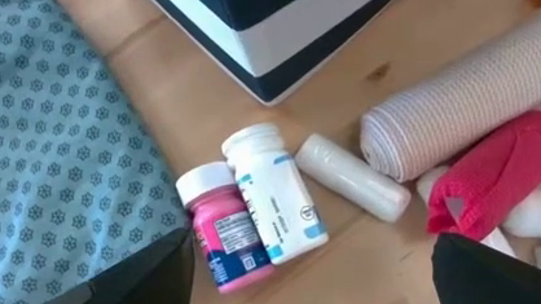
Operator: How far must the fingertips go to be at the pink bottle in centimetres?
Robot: 15.7 cm
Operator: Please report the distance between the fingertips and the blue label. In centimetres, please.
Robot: 14.0 cm
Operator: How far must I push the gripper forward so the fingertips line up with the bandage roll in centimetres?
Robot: 17.3 cm
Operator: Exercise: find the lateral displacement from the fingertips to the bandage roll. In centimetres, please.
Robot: right by 12.6 cm
